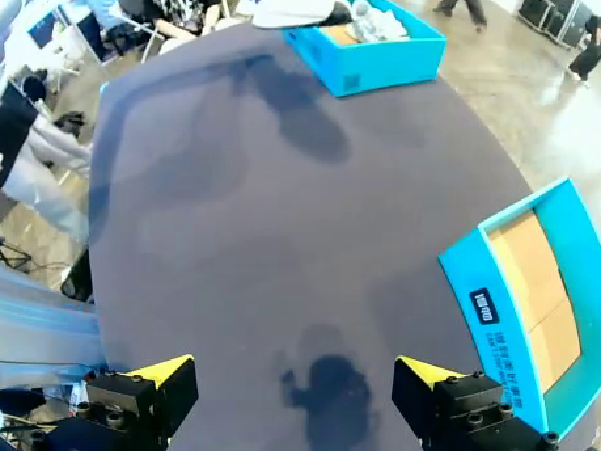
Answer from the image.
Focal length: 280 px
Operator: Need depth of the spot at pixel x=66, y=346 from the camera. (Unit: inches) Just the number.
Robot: 20.9
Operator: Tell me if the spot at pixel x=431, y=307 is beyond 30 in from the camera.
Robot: no
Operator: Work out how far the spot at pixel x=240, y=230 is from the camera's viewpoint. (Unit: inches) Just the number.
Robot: 18.6
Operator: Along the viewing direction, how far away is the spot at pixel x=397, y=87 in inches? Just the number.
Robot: 23.6
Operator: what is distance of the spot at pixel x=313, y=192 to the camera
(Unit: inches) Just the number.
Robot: 19.4
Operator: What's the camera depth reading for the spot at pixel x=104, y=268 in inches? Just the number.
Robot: 18.3
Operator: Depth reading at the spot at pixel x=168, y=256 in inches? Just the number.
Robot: 18.3
